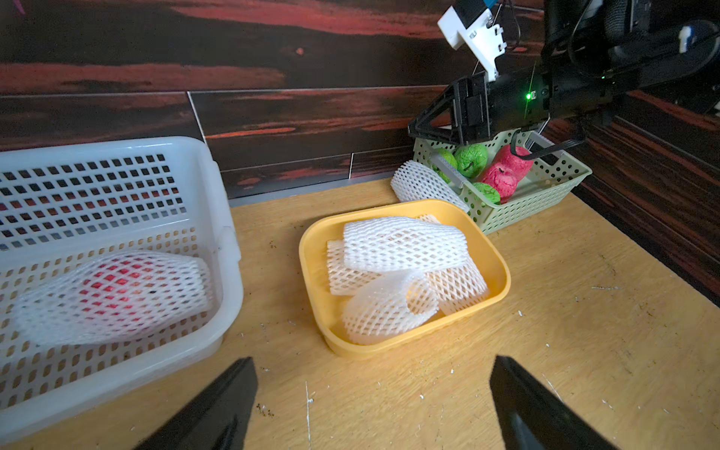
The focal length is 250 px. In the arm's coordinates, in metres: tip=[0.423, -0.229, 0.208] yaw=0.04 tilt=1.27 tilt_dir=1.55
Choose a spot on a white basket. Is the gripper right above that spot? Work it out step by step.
White basket: at (91, 200)
Where the gripper would land: (333, 448)
Offset right in the image ≈ -0.300 m
Offset up in the image ≈ 0.196 m
Image right, in the arm's axes = (cos(yaw), sin(yaw)) = (cos(0.04), sin(0.04)) = (0.999, 0.040)
Image up, in the arm's axes = (-sin(yaw), cos(yaw)) = (-0.040, 0.999)
Move = offset right · image right + offset up · image up = -0.300 · (0.999, 0.040) + 0.196 · (-0.040, 0.999) = (-0.308, 0.184) m
New position = tip + move = (0.423, -0.229) + (-0.308, 0.184) = (0.115, -0.045) m
Distance to move = √((-0.308)² + 0.184²) = 0.359 m
Lined up (within 0.02 m)? 0.359 ≥ 0.02, so no
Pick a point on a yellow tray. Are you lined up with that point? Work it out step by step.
Yellow tray: at (326, 230)
Where the gripper would land: (333, 448)
Offset right in the image ≈ -0.031 m
Offset up in the image ≈ 0.193 m
Image right, in the arm's axes = (cos(yaw), sin(yaw)) = (cos(0.04), sin(0.04)) = (0.999, 0.040)
Image up, in the arm's axes = (-sin(yaw), cos(yaw)) = (-0.040, 0.999)
Move = offset right · image right + offset up · image up = -0.031 · (0.999, 0.040) + 0.193 · (-0.040, 0.999) = (-0.039, 0.192) m
New position = tip + move = (0.423, -0.229) + (-0.039, 0.192) = (0.384, -0.037) m
Distance to move = √((-0.039)² + 0.192²) = 0.196 m
Lined up (within 0.02 m)? 0.196 ≥ 0.02, so no
